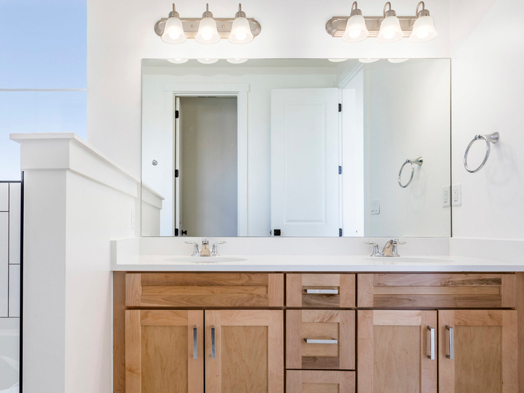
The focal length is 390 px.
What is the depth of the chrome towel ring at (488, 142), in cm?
171.8
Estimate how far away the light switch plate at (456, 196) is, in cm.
196.6
